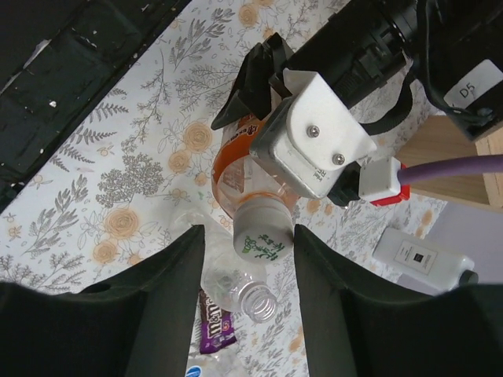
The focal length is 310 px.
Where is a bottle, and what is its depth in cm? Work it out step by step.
Location: (442, 269)
Edges: (420, 280), (434, 244)
Apparent size = sqrt((434 - 420)^2 + (280 - 244)^2) = 39 px
Physical size ≈ 7.2 cm
Distance = focal length * physical size / apparent size = 310 * 7.2 / 39 = 57.2 cm
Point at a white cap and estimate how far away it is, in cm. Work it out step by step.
Location: (262, 220)
Edges: (263, 197), (263, 264)
Apparent size = 264 - 197 = 67 px
Physical size ≈ 3.4 cm
Distance = focal length * physical size / apparent size = 310 * 3.4 / 67 = 15.7 cm
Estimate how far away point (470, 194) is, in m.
0.46
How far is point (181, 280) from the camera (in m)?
0.10
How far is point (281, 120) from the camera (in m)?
0.14
